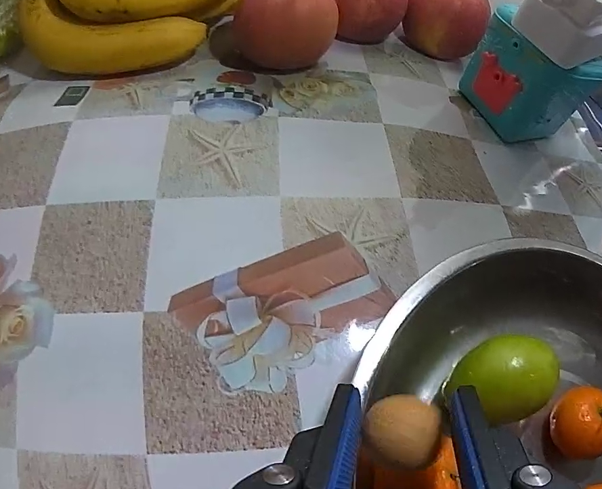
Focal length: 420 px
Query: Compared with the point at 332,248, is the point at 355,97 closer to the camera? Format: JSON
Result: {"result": false}
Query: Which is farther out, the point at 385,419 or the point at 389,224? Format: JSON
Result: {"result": "point at 389,224"}
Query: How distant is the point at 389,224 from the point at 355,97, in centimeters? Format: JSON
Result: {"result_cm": 10.7}
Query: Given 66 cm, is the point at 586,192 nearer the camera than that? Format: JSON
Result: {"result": true}
